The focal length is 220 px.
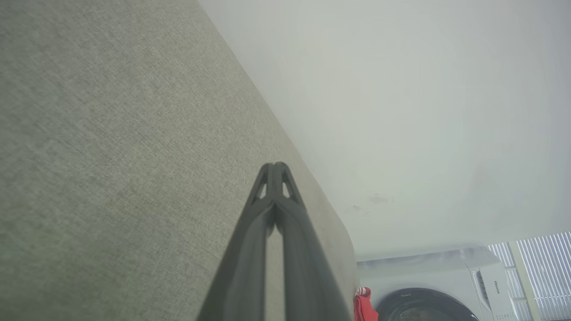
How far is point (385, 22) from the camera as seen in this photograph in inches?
19.70

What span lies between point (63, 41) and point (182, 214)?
0.147 m

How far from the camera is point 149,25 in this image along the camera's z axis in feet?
0.700

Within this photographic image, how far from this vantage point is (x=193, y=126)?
0.723 feet

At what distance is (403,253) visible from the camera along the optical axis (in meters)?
1.121

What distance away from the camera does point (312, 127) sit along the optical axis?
27.64 inches

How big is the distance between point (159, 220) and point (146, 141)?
2.42 inches

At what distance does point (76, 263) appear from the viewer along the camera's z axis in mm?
116

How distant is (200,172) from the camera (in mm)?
208

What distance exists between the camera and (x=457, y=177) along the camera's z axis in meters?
0.775

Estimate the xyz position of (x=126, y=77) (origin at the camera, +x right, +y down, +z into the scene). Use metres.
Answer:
(-0.127, -0.061, 0.174)

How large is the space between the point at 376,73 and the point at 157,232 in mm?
600

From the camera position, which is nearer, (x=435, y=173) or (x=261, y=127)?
(x=261, y=127)

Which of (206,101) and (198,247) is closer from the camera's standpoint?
(198,247)

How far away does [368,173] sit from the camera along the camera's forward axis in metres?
0.803

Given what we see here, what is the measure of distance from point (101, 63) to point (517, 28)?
784mm

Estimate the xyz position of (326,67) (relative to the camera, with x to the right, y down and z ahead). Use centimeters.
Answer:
(11.1, -22.6, 58.1)

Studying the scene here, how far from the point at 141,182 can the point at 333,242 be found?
15.76 inches

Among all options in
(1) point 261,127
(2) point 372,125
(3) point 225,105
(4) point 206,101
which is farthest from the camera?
(2) point 372,125

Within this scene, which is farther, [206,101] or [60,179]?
[206,101]

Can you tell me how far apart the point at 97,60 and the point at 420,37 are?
2.034 ft

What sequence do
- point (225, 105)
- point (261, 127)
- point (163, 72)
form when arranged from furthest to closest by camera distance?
point (261, 127) > point (225, 105) > point (163, 72)

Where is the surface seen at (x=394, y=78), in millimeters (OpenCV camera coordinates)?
(293, -198, 580)
